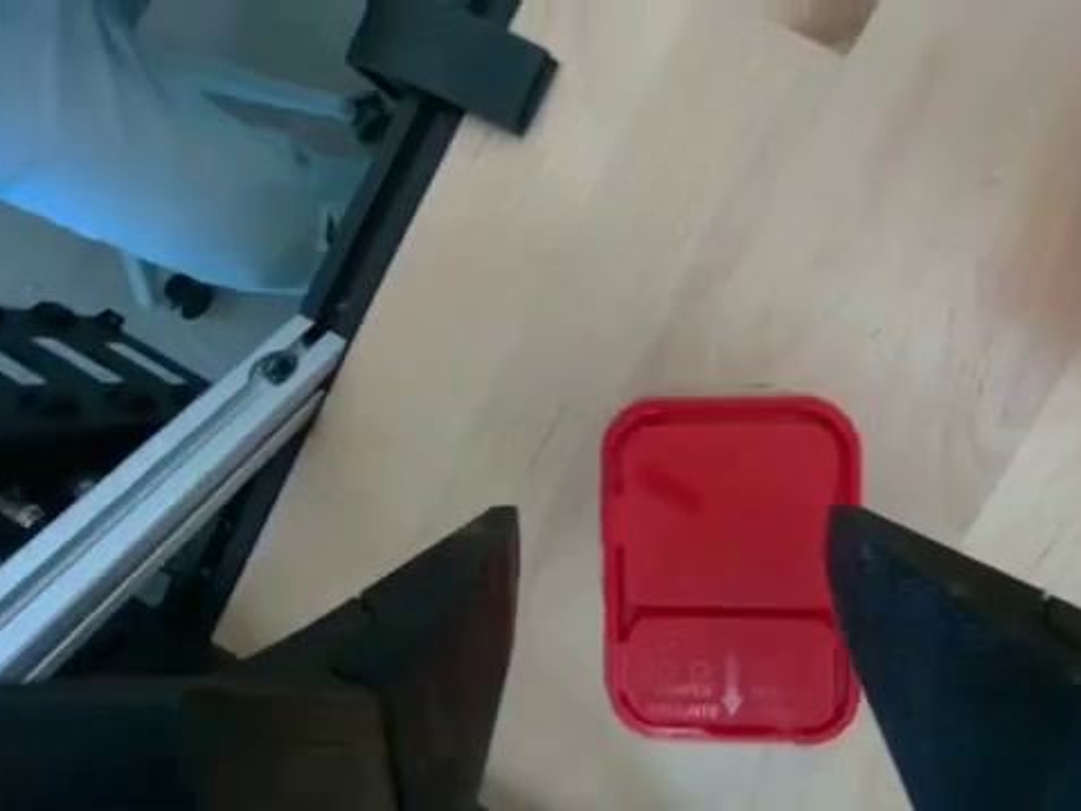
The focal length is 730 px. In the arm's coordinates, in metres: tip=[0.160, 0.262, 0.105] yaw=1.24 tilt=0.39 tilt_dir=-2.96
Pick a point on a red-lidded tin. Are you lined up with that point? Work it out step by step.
Red-lidded tin: at (733, 562)
Spot straight below the gripper: (682, 507)
Error right in the picture ≈ 0.009 m
Error up in the picture ≈ -0.011 m
Picture right, in the arm's axes = (cos(yaw), sin(yaw)) = (cos(1.24), sin(1.24)) = (0.325, 0.946)
Picture up, in the arm's axes = (-sin(yaw), cos(yaw)) = (-0.946, 0.325)
Move = error right · picture right + error up · picture up = 0.009 · (0.325, 0.946) + (-0.011) · (-0.946, 0.325) = (0.013, 0.005) m
New position = tip + move = (0.160, 0.262) + (0.013, 0.005) = (0.173, 0.267) m
Distance to move = √(0.013² + 0.005²) = 0.014 m
Lined up (within 0.02 m)? 0.014 < 0.02, so yes
